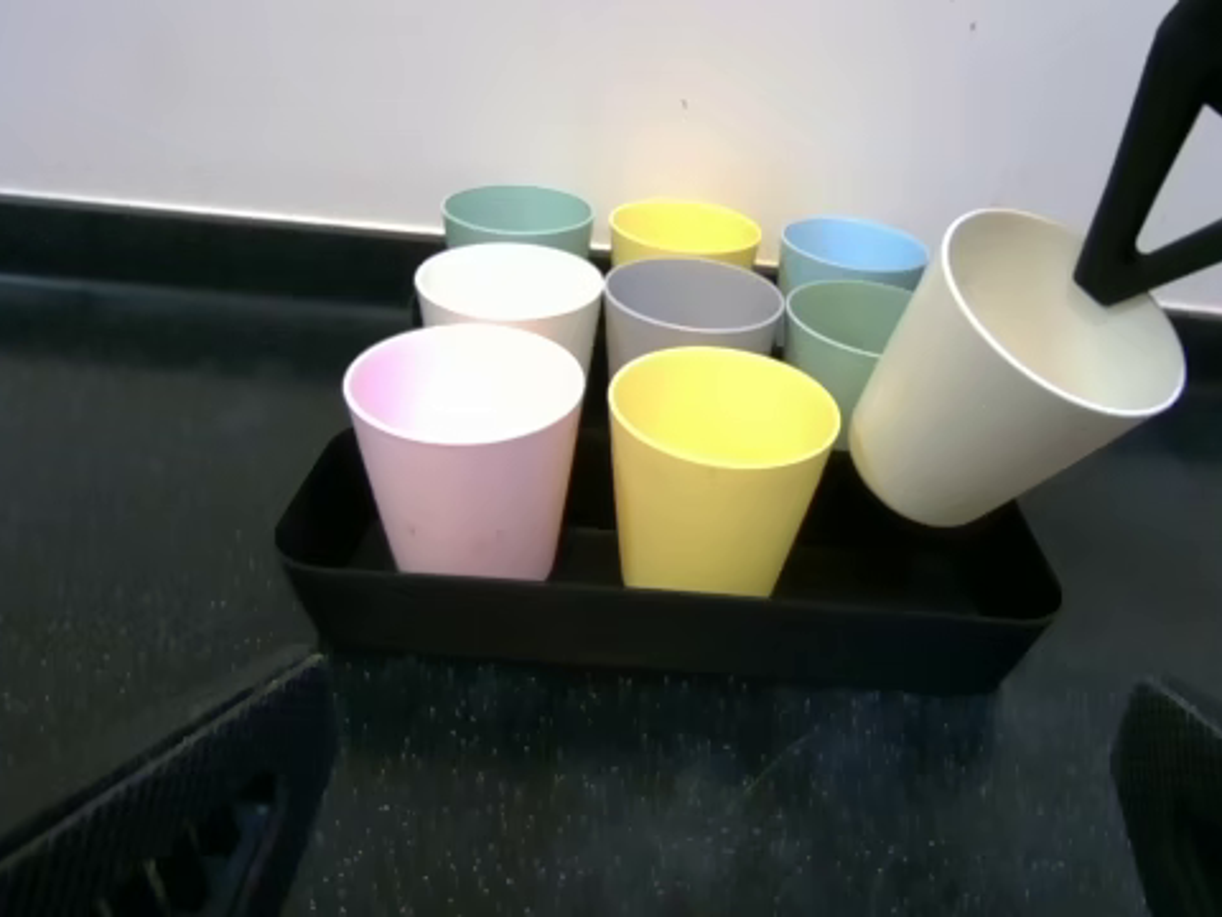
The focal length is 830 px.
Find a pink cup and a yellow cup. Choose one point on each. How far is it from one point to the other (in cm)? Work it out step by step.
Pink cup: at (467, 447), depth ≈ 23.9 cm
Yellow cup: at (719, 469), depth ≈ 24.5 cm
Difference across the image ≈ 7.4 cm
Depth difference = 24.5 − 23.9 = 0.6 cm
Straight-line distance = √(difference across the image² + depth difference²) = √(7.4² + 0.6²) = 7.4 cm
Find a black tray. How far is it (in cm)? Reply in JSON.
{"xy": [650, 625], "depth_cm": 27.1}
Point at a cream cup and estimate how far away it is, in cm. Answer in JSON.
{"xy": [1006, 370], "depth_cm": 22.0}
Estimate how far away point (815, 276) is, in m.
0.389
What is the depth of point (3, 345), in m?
0.428
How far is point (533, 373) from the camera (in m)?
0.298
